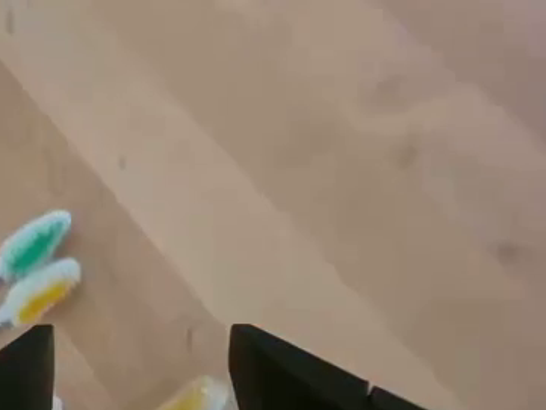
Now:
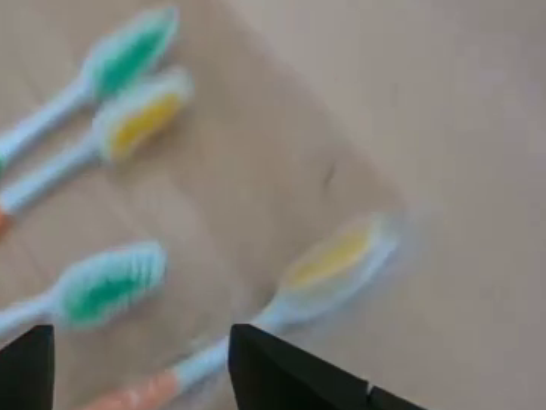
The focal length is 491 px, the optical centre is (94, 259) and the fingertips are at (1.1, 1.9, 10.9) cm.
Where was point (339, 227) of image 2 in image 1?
[190, 381]
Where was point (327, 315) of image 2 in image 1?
out of view
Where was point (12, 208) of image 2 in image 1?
out of view
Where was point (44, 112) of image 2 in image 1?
out of view
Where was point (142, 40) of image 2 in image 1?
[41, 235]
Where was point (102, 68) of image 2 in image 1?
[11, 255]
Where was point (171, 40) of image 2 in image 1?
[64, 235]
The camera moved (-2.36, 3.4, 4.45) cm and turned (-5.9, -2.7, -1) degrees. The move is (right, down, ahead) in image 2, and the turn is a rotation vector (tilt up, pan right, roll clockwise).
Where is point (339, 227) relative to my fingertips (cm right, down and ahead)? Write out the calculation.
Match in image 1: (190, 381)
Lens distortion: small
Corrected for the turn = (190, 381) rotated by (5.9, 2.7, 1) degrees = (210, 331)
Disparity in x = 210 − 339 = -129 px
Pixels from centre = 210 − 94 = 116 px
Depth = (focal length × move right − pixels from centre × move ahead) / disparity = (491 × (-2.36) − 116 × 4.45) / (-129) = (-1158.76 − 516.2) / (-129) = -1674.96 / (-129) = 13.0 cm
Right of the camera = (x − centre x) × depth / focal length = (339 − 94) × 13.0 / 491 = 6.5 cm
Down from the camera = (y − centre y) × depth / focal length = (227 − 259) × 13.0 / 491 = -0.8 cm
Offset = (right, down, depth) − fingertips = (6.5, -0.8, 13.0) − (1.1, 1.9, 10.9) = (5.4, -2.7, 2.1) cm
Would the fingertips close on that exact spot? no
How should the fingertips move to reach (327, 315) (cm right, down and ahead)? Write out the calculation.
Match in image 1: out of view, so can't triangulate
Depth by eye ≈ 12.8 cm
Right of the camera = (x − centre x) × depth / focal length = (327 − 94) × 12.8 / 491 = 6.1 cm
Down from the camera = (y − centre y) × depth / focal length = (315 − 259) × 12.8 / 491 = 1.5 cm
Offset = (right, down, depth) − fingertips = (6.1, 1.5, 12.8) − (1.1, 1.9, 10.9) = (5.0, -0.4, 1.9) cm
Would the fingertips close on that exact spot? no
